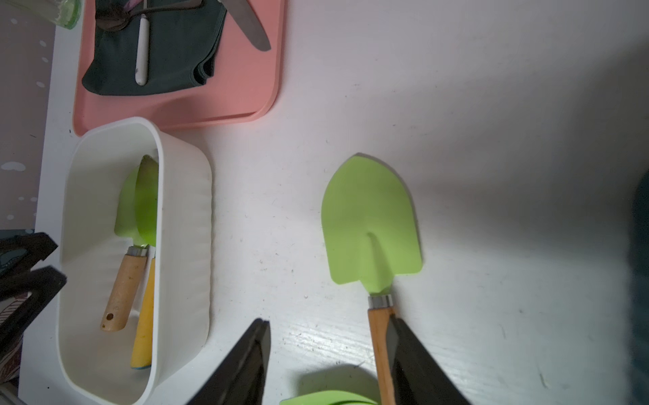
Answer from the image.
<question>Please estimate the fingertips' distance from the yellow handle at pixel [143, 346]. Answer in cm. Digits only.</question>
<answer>24</answer>
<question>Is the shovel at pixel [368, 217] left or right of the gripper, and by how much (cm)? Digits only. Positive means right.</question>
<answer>4</answer>
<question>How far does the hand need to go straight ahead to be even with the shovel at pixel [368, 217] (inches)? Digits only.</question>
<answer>4</answer>
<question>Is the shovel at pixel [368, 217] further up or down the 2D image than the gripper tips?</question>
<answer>up</answer>
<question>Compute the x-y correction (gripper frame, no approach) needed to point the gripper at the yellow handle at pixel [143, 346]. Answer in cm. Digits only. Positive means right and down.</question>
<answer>(-18, 14)</answer>
